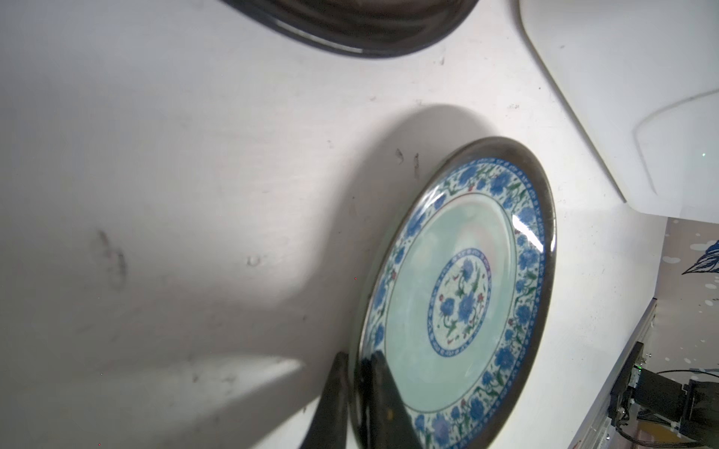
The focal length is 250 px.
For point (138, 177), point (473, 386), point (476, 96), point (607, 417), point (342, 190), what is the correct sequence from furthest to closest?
point (607, 417), point (473, 386), point (476, 96), point (342, 190), point (138, 177)

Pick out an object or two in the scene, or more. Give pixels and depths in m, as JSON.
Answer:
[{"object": "teal-patterned plate", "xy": [459, 296], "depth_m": 0.128}]

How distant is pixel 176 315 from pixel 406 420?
6.3cm

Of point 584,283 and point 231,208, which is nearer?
point 231,208

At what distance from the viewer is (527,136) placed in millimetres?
154

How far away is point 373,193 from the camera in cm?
8.9

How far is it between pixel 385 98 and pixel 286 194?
46mm

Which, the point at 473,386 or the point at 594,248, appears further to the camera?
the point at 594,248

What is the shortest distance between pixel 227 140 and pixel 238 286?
1.42 inches

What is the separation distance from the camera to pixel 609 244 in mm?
302

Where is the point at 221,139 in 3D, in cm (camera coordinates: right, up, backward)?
(-3.3, 1.8, -6.2)

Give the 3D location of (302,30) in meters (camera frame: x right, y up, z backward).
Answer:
(-0.012, 0.039, -0.056)

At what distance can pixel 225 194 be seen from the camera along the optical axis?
0.209ft

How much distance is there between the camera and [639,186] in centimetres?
23.1

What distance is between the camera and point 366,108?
0.273ft

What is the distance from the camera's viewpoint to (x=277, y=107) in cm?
6.8

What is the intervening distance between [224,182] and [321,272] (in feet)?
0.127

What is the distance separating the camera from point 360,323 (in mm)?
84
